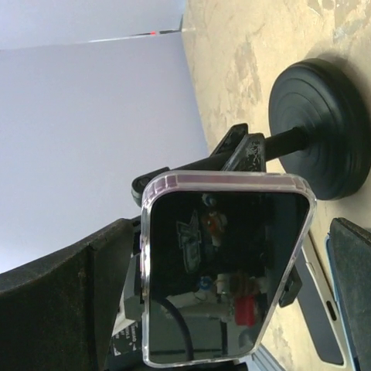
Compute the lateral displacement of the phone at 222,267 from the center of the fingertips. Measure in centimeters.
left: 0.5cm
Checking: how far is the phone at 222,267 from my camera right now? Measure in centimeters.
16.0cm
